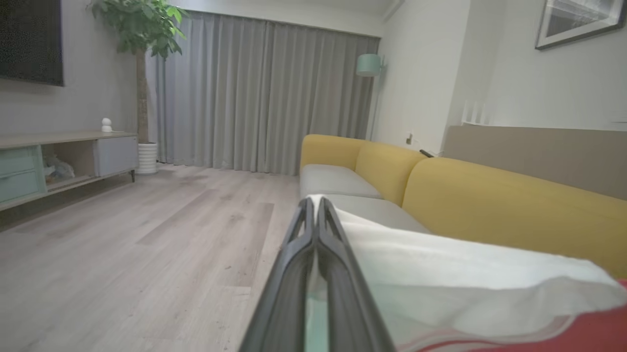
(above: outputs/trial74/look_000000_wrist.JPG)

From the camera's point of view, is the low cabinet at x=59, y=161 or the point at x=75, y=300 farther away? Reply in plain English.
The low cabinet at x=59, y=161 is farther.

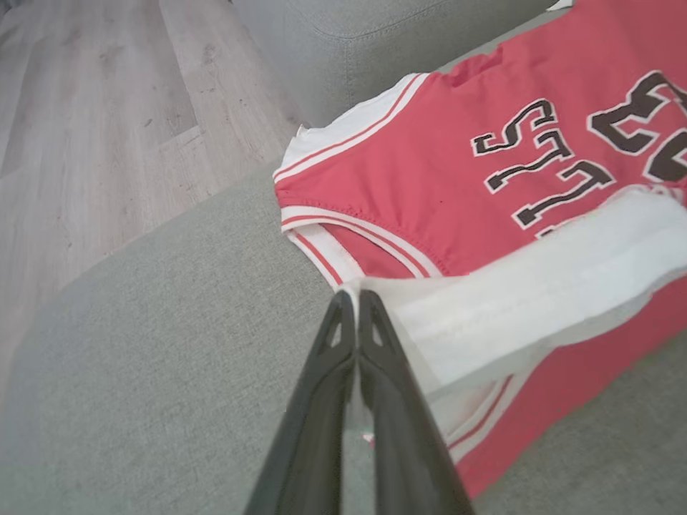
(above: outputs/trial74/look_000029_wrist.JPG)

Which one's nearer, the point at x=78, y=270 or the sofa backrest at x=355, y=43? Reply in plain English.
It's the sofa backrest at x=355, y=43.

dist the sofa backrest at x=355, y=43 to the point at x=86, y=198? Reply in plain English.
~3.0 feet

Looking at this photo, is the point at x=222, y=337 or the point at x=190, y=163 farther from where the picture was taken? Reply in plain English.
The point at x=190, y=163 is deeper.

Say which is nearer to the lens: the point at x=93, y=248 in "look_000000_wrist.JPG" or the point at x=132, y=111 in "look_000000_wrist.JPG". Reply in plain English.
the point at x=93, y=248 in "look_000000_wrist.JPG"

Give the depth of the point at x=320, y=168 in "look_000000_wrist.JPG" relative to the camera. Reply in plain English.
It's 7.9 feet away.

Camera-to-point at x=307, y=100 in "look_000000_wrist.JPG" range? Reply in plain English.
About 11.2 feet.

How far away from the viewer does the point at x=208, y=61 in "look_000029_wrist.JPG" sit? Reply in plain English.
The camera is 4.0 feet from the point at x=208, y=61 in "look_000029_wrist.JPG".

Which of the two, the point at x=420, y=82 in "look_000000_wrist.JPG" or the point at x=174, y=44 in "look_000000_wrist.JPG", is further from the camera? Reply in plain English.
I'd go with the point at x=174, y=44 in "look_000000_wrist.JPG".

